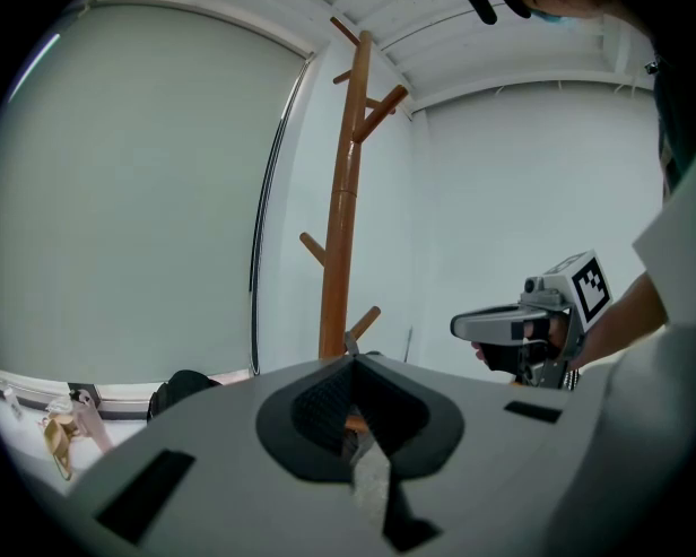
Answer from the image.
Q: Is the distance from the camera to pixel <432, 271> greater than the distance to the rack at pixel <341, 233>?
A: yes
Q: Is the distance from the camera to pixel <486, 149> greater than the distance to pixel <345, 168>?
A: yes
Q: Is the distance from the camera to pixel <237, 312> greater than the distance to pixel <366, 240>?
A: no
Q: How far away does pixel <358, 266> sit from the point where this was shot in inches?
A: 30.1
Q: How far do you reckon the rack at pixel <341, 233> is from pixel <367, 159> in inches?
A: 31.1
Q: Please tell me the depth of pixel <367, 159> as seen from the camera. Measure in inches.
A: 29.5
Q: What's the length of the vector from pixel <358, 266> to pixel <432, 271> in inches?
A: 22.5
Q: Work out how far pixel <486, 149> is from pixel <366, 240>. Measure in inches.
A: 42.6
